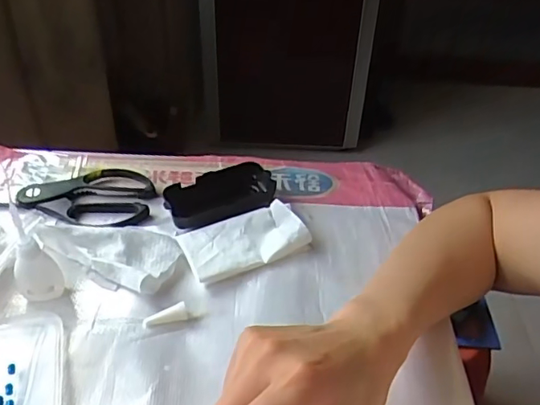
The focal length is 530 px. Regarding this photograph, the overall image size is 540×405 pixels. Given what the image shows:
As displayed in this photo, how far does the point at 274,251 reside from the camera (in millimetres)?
487

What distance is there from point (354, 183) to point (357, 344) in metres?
0.310

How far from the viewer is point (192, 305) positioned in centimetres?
44.7

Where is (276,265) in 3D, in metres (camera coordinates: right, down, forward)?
(0.006, 0.058, 0.484)

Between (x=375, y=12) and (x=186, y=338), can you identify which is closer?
(x=186, y=338)

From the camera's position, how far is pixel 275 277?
47.4 centimetres

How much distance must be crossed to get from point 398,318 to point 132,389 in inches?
7.73

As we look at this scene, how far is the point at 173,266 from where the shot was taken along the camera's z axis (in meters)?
0.464

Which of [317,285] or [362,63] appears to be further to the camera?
[362,63]

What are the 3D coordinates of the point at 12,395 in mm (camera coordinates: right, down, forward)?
(-184, 138, 375)

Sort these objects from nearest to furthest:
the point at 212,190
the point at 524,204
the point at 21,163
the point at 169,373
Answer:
the point at 169,373
the point at 524,204
the point at 212,190
the point at 21,163

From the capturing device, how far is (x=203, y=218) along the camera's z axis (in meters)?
0.507

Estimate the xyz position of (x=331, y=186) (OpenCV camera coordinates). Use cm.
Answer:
(6.9, -1.9, 59.4)

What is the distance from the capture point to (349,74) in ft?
6.537

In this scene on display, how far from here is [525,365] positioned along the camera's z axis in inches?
61.12

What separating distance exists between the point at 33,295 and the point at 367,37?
6.400 feet

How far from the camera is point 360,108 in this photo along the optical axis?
228.1 cm

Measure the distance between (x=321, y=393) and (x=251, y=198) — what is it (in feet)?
0.979

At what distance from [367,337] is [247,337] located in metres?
0.074

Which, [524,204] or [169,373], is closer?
[169,373]

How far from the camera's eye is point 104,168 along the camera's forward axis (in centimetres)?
59.4

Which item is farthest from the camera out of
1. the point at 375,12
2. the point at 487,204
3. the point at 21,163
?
the point at 375,12

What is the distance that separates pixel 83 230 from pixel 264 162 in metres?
0.225
